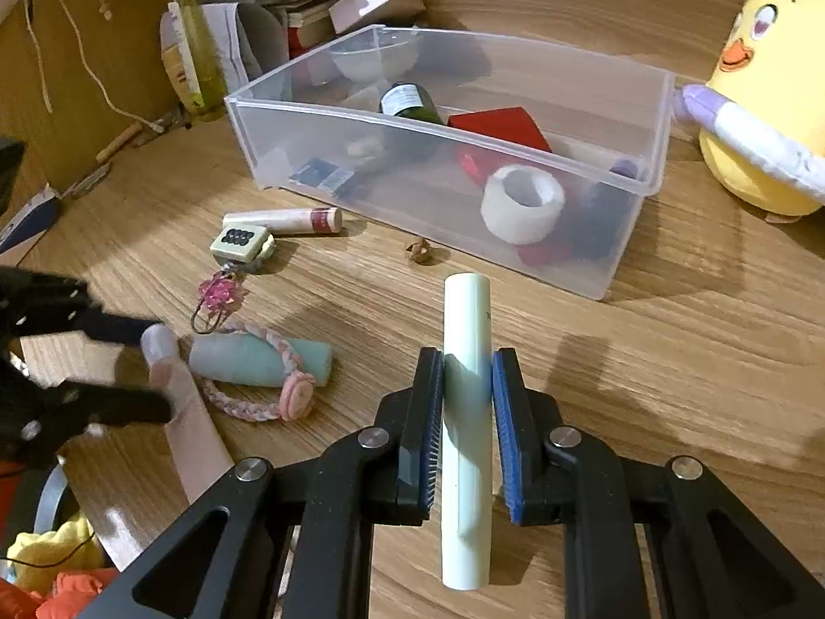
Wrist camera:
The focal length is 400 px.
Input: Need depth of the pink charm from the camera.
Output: Approx. 192 mm.
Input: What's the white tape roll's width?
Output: Approx. 35 mm.
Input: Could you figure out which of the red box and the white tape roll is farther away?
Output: The red box.
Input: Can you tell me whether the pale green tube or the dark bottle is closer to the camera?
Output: The pale green tube.
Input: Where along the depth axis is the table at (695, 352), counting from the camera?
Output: Approx. 164 mm.
